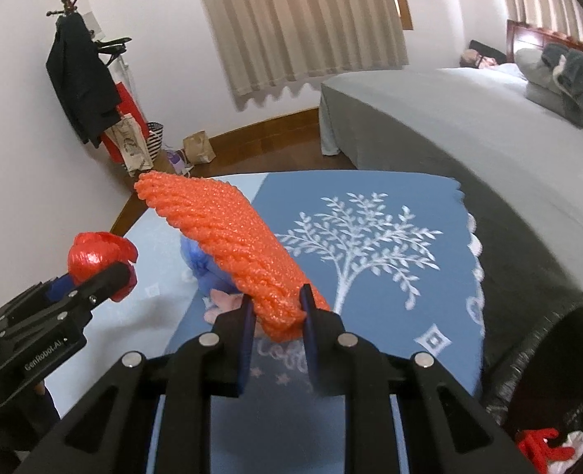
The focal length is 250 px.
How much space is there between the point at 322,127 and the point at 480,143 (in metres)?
1.193

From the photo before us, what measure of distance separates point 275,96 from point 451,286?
2.032 meters

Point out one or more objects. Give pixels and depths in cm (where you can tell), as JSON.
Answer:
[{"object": "red bag", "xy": [97, 256], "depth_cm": 13.7}, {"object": "orange foam net sleeve", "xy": [227, 241]}, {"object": "pink scrap", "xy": [227, 302], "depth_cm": 22.8}, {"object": "black-lined trash bin", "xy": [554, 377]}, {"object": "blue bag", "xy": [198, 261], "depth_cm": 27.1}]

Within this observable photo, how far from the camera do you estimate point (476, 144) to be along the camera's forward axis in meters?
0.480

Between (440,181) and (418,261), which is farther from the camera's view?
(440,181)

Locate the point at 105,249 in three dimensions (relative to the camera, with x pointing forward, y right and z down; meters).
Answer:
(0.142, -0.129, 0.010)

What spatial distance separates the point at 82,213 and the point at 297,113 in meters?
1.753

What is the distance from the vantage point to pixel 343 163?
4.814 feet

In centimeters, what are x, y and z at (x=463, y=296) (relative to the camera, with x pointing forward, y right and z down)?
(20.7, 17.4, 6.1)

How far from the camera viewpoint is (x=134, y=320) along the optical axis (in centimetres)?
27.5

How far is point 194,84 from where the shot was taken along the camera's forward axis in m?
1.645

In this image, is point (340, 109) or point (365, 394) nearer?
point (365, 394)

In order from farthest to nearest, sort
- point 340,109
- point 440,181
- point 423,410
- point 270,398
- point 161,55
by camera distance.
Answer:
point 161,55 > point 340,109 > point 440,181 > point 270,398 > point 423,410

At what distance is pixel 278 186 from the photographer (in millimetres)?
419

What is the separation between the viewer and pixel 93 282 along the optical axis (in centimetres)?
12.0

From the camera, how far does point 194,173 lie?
6.202ft

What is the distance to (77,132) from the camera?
3.199 ft

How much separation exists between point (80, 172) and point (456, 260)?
1.651 metres
